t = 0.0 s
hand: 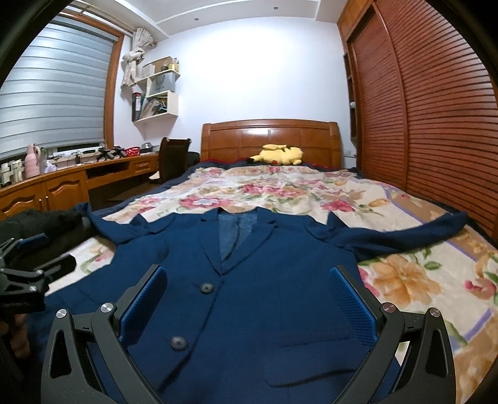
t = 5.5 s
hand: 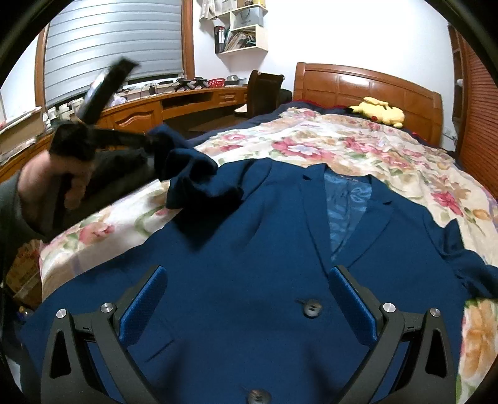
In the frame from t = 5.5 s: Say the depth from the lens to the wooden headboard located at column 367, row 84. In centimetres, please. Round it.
109 cm
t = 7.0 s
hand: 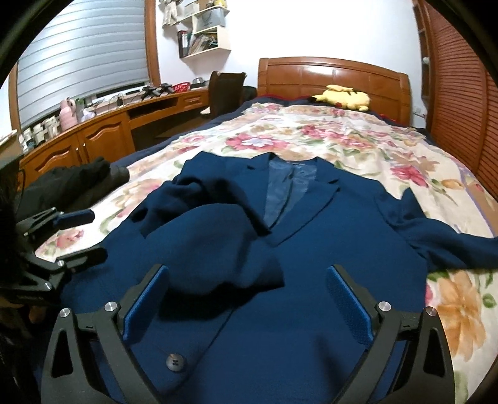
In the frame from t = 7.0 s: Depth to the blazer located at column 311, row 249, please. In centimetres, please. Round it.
23 cm
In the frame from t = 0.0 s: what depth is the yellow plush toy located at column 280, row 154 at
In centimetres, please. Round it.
159 cm
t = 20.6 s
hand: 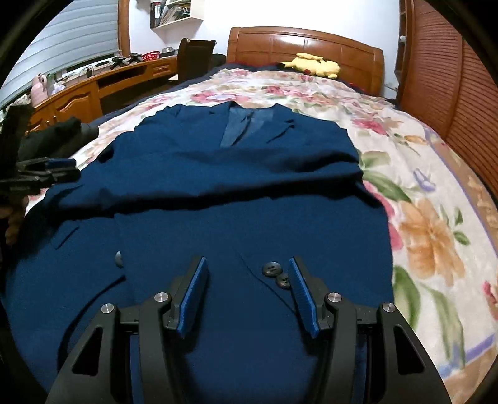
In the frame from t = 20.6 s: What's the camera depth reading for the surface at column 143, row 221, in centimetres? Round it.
15 cm
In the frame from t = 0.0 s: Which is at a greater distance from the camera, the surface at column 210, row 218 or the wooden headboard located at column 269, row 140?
the wooden headboard located at column 269, row 140
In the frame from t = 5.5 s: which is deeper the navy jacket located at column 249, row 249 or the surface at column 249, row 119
the surface at column 249, row 119
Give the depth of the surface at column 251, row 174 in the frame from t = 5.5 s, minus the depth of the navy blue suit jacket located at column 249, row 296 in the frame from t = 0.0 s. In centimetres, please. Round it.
15 cm
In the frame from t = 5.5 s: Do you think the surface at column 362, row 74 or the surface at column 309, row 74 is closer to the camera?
the surface at column 362, row 74
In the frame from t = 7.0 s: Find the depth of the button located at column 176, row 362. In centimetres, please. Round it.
12 cm
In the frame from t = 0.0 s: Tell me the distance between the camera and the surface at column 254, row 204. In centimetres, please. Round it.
72 cm
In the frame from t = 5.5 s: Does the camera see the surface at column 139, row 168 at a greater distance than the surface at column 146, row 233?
yes
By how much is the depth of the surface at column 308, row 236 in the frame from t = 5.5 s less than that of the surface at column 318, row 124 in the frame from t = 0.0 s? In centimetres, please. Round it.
141 cm
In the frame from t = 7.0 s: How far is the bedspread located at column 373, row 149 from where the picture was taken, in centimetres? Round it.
54 cm
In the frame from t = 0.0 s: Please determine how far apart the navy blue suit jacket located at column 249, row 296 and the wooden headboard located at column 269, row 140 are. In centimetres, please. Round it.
173 cm
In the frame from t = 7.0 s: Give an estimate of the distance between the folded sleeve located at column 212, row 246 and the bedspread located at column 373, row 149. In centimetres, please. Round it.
65 cm
